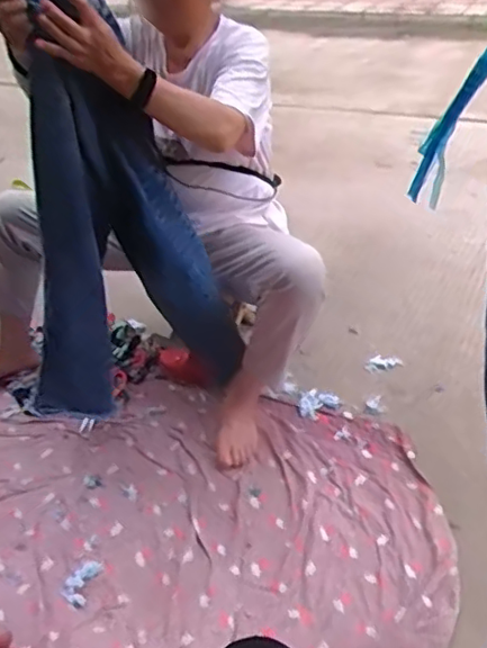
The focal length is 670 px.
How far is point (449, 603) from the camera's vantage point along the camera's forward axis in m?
1.127

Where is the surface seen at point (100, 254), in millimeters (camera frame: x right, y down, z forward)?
(-301, -146, 1424)

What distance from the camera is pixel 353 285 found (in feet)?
6.664

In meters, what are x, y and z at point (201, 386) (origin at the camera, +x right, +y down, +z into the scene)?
(-0.102, 0.154, 1.644)

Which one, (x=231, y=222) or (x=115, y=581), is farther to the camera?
(x=231, y=222)

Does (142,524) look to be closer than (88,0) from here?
No

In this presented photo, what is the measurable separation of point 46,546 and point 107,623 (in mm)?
253

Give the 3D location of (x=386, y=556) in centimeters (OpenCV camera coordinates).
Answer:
(26.3, 42.8, 121.0)

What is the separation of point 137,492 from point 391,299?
949 mm

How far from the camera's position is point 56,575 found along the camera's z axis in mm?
1226

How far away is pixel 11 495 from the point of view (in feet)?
4.675

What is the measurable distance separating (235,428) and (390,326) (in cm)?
57.2

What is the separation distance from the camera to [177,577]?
46.77 inches

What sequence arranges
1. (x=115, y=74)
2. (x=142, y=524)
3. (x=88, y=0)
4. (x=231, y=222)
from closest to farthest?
(x=88, y=0)
(x=115, y=74)
(x=142, y=524)
(x=231, y=222)

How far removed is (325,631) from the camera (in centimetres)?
110.4

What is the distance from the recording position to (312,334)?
1.820 m

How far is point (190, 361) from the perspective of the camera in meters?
1.636

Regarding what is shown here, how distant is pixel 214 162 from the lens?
145.7 centimetres

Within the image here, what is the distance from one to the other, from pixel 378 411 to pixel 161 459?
19.80 inches

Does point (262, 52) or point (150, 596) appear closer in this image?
point (150, 596)

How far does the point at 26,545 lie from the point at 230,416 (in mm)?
490

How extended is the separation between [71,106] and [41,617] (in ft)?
2.696

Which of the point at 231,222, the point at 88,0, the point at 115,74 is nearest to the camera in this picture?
the point at 88,0
